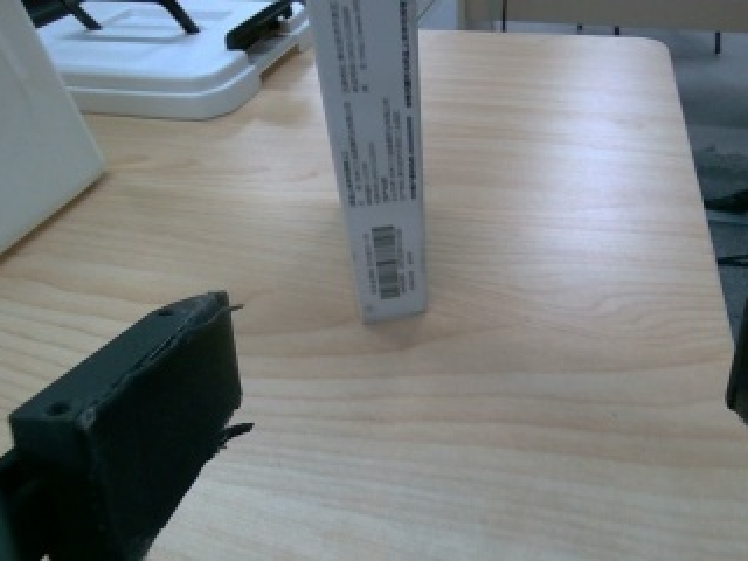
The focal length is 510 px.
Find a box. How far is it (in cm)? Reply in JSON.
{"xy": [363, 29], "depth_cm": 13.7}
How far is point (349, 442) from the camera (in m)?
0.176
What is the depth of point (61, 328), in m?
0.220
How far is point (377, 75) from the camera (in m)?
0.147
